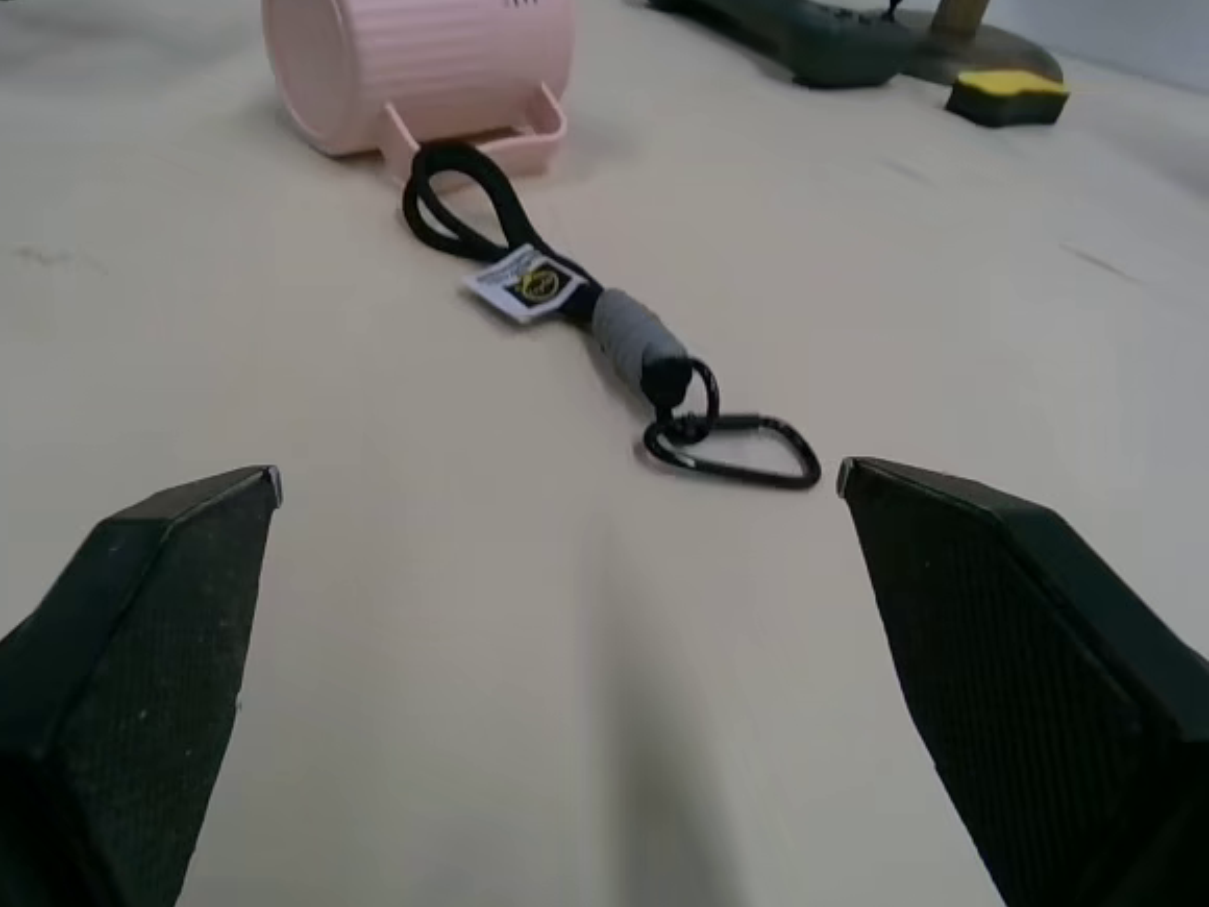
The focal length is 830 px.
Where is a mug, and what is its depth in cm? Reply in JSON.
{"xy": [405, 44], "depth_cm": 27.2}
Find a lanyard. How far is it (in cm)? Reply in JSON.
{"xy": [640, 349], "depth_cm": 20.8}
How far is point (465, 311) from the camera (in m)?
0.24
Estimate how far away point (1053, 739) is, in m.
0.06
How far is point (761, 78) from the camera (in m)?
0.48
